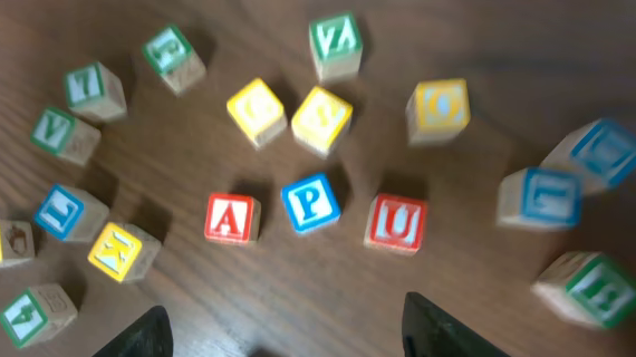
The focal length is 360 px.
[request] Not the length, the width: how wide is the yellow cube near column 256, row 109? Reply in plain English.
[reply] About 0.031m across.
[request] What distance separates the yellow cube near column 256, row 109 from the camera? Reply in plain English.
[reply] The yellow cube near column 256, row 109 sits about 0.242m away.
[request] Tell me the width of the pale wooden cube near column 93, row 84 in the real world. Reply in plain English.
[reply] roughly 0.040m
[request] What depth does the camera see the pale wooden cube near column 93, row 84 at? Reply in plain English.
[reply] Roughly 0.263m.
